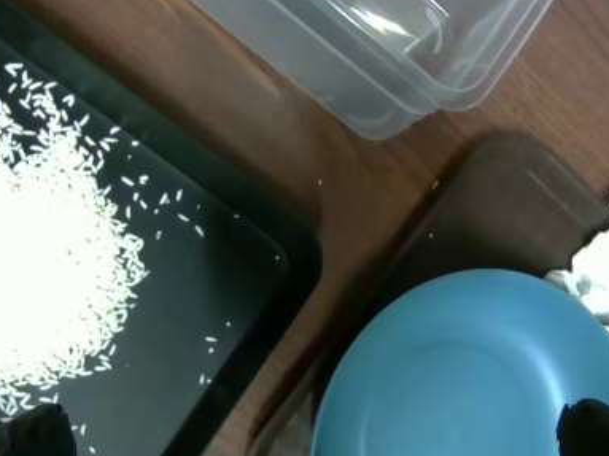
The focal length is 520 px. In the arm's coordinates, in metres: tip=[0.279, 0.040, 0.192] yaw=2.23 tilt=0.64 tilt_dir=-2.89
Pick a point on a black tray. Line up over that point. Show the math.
Black tray: at (234, 277)
Spot straight below the gripper: (209, 352)
Offset right in the picture ≈ 0.012 m
Offset up in the picture ≈ 0.041 m
Picture right, in the arm's axes = (cos(yaw), sin(yaw)) = (cos(2.23), sin(2.23)) = (-0.612, 0.790)
Picture up, in the arm's axes = (-sin(yaw), cos(yaw)) = (-0.790, -0.612)
Move = offset right × picture right + offset up × picture up = 0.012 × (-0.612, 0.790) + 0.041 × (-0.790, -0.612) = (-0.040, -0.016) m
Goal = tip + move = (0.279, 0.040) + (-0.040, -0.016) = (0.239, 0.024) m
Distance to move = √((-0.040)² + (-0.016)²) = 0.043 m
Lined up before moving (within 0.02 m)? 0.043 ≥ 0.02, so no
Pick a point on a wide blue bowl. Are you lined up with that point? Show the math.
Wide blue bowl: at (485, 350)
Spot straight below the gripper: (209, 352)
Offset right in the picture ≈ 0.170 m
Offset up in the picture ≈ 0.000 m
Picture right, in the arm's axes = (cos(yaw), sin(yaw)) = (cos(2.23), sin(2.23)) = (-0.612, 0.790)
Picture up, in the arm's axes = (-sin(yaw), cos(yaw)) = (-0.790, -0.612)
Move = offset right × picture right + offset up × picture up = 0.170 × (-0.612, 0.790) + 0.000 × (-0.790, -0.612) = (-0.104, 0.134) m
Goal = tip + move = (0.279, 0.040) + (-0.104, 0.134) = (0.175, 0.174) m
Distance to move = √((-0.104)² + 0.134²) = 0.170 m
Lined up (within 0.02 m)? 0.170 ≥ 0.02, so no
